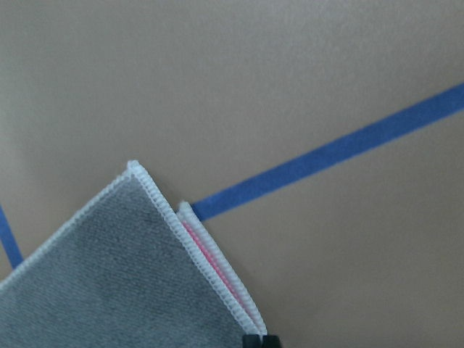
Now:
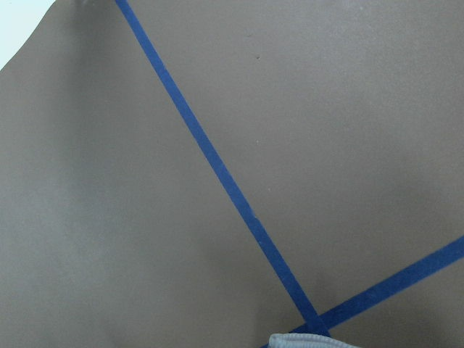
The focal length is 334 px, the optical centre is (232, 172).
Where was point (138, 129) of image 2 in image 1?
out of view
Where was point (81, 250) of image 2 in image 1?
out of view
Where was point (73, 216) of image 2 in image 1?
out of view
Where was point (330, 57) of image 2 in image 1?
out of view
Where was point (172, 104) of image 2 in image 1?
out of view
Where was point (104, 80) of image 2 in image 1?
out of view
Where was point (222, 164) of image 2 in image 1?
out of view
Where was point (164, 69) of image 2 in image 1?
out of view
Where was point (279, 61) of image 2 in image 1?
out of view
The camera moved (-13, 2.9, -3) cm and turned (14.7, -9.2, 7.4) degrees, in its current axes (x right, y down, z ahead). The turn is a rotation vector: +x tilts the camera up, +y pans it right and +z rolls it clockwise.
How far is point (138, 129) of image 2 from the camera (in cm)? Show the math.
Same point in image 1: out of view, so can't triangulate
Depth ≈ 30.0 cm
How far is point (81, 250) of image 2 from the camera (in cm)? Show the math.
Same point in image 1: out of view, so can't triangulate
Depth ≈ 30.7 cm
